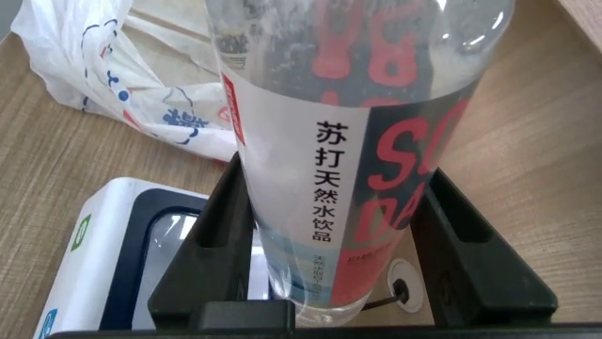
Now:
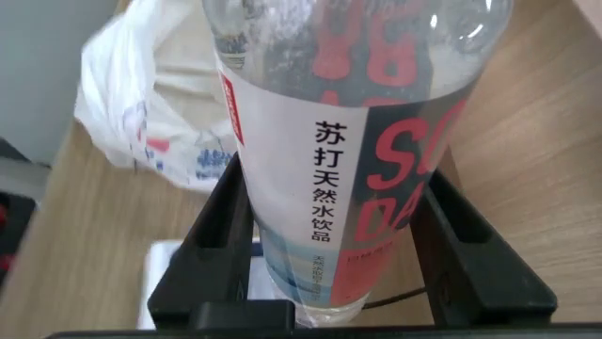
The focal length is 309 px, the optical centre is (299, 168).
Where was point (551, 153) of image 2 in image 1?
[509, 177]
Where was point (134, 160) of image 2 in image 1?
[83, 97]
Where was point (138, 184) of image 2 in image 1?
[84, 127]
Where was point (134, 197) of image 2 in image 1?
[76, 141]
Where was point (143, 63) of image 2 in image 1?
out of view
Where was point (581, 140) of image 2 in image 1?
[537, 167]
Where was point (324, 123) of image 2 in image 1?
on the gripper
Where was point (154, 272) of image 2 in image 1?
[93, 222]
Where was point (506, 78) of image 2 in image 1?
[471, 107]
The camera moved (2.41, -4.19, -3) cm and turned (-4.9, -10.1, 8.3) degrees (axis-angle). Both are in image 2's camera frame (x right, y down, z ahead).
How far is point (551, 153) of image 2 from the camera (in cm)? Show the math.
In image 1: (509, 177)
Lens distortion: small
Without the rotation = (509, 177) rotated by (4.9, 10.1, -8.3) degrees = (599, 110)
Disparity in x = 599 - 551 = 48 px
Pixels from centre = 599 - 299 = 300 px
Depth = (focal length * move right - pixels from centre * move ahead) / disparity = (309 * 2.41 - 300 * (-3)) / 48 = (744.69 - (-900)) / 48 = 1644.69 / 48 = 34.3 cm
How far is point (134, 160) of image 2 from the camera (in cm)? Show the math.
In image 1: (83, 97)
Lens distortion: small
Without the rotation = (83, 97) rotated by (4.9, 10.1, -8.3) degrees = (144, 103)
Disparity in y = 103 - 160 = -57 px
Pixels from centre = 103 - 168 = -65 px
Depth = (focal length * move down - pixels from centre * move ahead) / disparity = (309 * (-4.19) - (-65) * (-3)) / (-57) = (-1294.71 - 195) / (-57) = -1489.71 / (-57) = 26.1 cm
